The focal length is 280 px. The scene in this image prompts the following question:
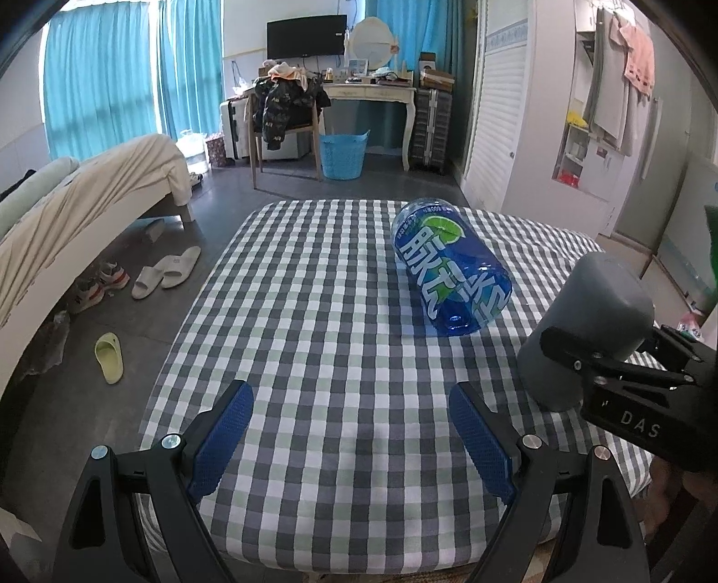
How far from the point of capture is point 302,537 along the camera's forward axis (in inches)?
3.86

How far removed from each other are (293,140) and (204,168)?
879 millimetres

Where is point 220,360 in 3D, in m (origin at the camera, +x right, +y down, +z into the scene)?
(-0.098, 0.048, 0.177)

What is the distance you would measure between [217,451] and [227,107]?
106.37 inches

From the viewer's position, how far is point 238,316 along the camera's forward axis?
20.9 cm

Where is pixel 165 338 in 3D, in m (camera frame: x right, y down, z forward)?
(-0.659, 0.150, 0.783)

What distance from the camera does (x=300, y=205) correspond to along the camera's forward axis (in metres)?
0.358

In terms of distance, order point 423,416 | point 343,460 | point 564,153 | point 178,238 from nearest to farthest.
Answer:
point 343,460
point 423,416
point 564,153
point 178,238

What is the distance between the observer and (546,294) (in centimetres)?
25.1

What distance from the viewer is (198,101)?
219.5 cm

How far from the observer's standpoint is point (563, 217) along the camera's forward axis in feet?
3.358

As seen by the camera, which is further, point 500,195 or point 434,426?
point 500,195

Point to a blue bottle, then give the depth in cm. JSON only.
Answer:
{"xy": [447, 275], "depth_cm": 17.3}

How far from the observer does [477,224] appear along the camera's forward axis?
0.344 m

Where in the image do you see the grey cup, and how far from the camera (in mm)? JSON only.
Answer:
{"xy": [588, 325], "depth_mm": 117}

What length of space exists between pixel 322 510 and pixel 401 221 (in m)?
0.216

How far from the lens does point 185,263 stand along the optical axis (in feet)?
3.452

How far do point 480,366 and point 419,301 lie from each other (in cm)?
7.5

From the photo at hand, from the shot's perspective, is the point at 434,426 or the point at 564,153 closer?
the point at 434,426

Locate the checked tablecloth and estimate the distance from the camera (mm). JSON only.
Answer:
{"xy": [314, 316], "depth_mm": 214}
